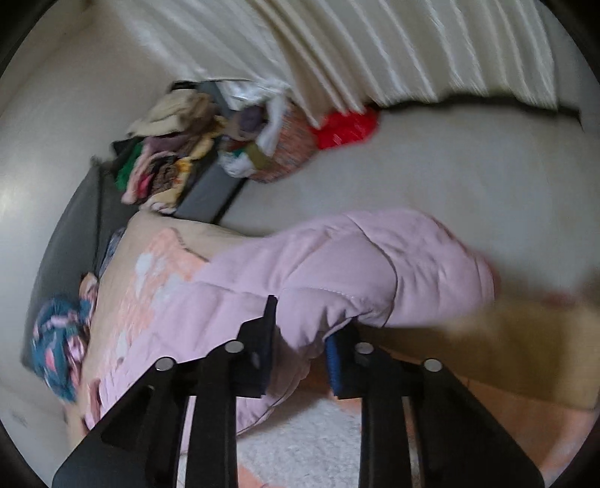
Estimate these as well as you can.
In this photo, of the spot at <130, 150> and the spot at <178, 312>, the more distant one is the spot at <130, 150>.
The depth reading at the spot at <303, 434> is 96 millimetres.
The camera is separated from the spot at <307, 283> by 103 millimetres.
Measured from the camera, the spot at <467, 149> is 682 millimetres away.
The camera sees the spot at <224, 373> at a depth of 62 millimetres.
